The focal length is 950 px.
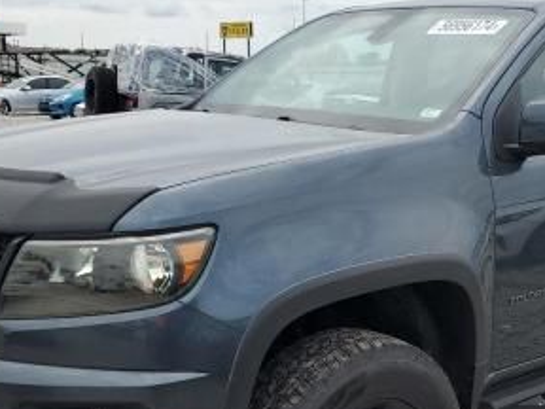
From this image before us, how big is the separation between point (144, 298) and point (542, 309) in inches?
57.4

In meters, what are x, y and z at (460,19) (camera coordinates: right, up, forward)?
(0.70, 0.68, 3.52)

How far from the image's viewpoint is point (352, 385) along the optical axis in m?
2.56

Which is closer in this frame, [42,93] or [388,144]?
[388,144]

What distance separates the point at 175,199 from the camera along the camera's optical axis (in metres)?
2.40

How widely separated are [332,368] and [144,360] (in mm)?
526

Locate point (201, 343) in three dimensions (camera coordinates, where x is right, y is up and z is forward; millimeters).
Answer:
(-172, -340, 2341)

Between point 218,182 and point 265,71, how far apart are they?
64.5 inches

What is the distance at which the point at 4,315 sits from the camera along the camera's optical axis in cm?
244

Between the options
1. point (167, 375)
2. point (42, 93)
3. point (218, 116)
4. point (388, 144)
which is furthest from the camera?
point (42, 93)

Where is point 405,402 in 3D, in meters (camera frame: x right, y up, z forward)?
(0.38, -0.57, 2.70)

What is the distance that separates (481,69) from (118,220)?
1.42m

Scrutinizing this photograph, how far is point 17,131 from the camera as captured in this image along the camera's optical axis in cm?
335

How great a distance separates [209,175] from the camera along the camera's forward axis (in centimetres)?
252

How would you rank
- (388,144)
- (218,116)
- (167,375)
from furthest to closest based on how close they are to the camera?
(218,116)
(388,144)
(167,375)

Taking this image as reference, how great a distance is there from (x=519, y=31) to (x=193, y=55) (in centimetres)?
1374

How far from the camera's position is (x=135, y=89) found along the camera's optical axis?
12.3 meters

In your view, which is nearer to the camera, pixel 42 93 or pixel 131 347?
pixel 131 347

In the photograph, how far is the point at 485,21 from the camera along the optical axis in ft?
11.2

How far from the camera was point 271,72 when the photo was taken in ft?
13.1

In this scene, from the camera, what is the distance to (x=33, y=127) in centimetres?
341

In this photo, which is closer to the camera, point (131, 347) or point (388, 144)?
point (131, 347)

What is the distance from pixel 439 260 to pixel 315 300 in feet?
1.44
